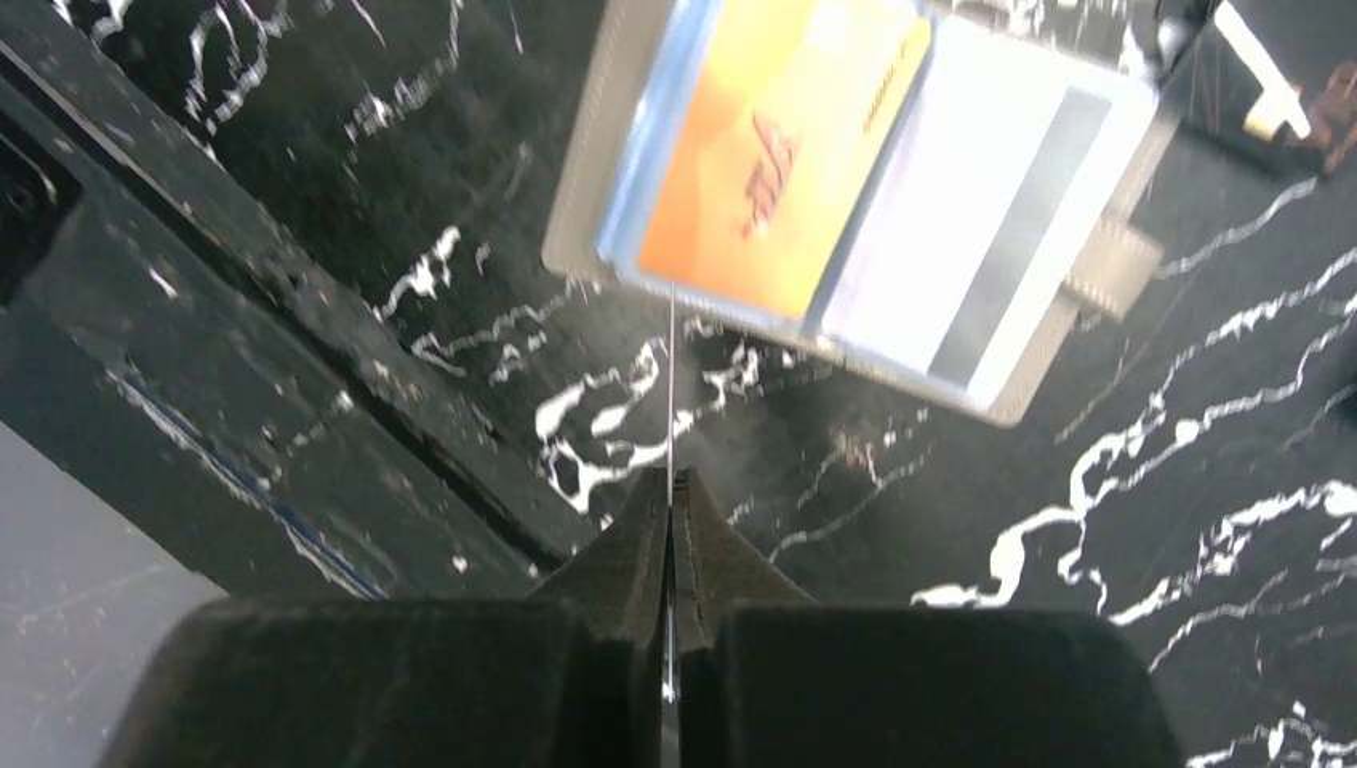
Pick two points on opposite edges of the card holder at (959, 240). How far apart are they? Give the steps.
True size ≈ 17.7 cm
Opposite edges: (586, 86), (1146, 279)
Size in the image = √((1146 - 586)² + (279 - 86)²) = 592 px
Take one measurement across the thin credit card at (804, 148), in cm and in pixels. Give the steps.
True size ≈ 5.3 cm
Opposite edges: (689, 108), (870, 171)
Size in the image = √((870 - 689)² + (171 - 108)²) = 192 px
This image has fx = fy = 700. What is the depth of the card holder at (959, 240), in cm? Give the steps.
Distance = focal length · true size / size in the image = 700 · 17.7 / 592 = 20.9 cm
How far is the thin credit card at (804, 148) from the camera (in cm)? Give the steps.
Distance = focal length · true size / size in the image = 700 · 5.3 / 192 = 19.3 cm
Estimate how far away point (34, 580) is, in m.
0.307
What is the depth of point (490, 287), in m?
0.234
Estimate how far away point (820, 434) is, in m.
0.237
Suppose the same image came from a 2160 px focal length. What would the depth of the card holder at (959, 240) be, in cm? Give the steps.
Distance = focal length · true size / size in the image = 2160 · 17.7 / 592 = 64.6 cm
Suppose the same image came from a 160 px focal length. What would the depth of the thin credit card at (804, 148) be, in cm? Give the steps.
Distance = focal length · true size / size in the image = 160 · 5.3 / 192 = 4.4 cm
